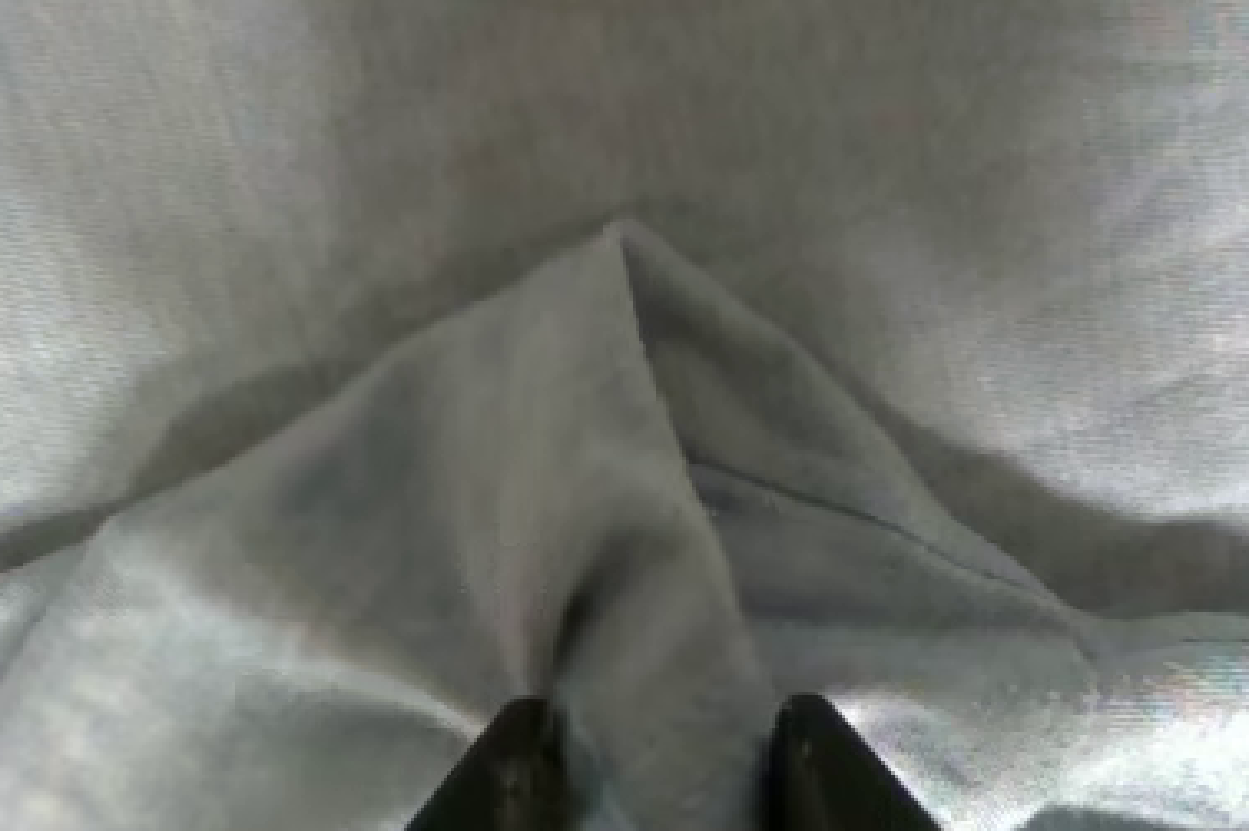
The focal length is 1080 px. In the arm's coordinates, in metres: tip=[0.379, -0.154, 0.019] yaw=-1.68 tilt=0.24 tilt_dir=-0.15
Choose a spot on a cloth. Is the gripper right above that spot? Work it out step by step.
Cloth: at (97, 769)
Spot straight below the gripper: (658, 753)
Offset right in the picture ≈ -0.065 m
Offset up in the picture ≈ -0.017 m
Picture right, in the arm's axes = (cos(yaw), sin(yaw)) = (cos(-1.68), sin(-1.68)) = (-0.109, -0.994)
Picture up, in the arm's axes = (-sin(yaw), cos(yaw)) = (0.994, -0.109)
Move = offset right × picture right + offset up × picture up = -0.065 × (-0.109, -0.994) + (-0.017) × (0.994, -0.109) = (-0.010, 0.066) m
Goal = tip + move = (0.379, -0.154) + (-0.010, 0.066) = (0.369, -0.088) m
Distance to move = √((-0.010)² + 0.066²) = 0.067 m
Lined up (within 0.02 m)? 0.067 ≥ 0.02, so no
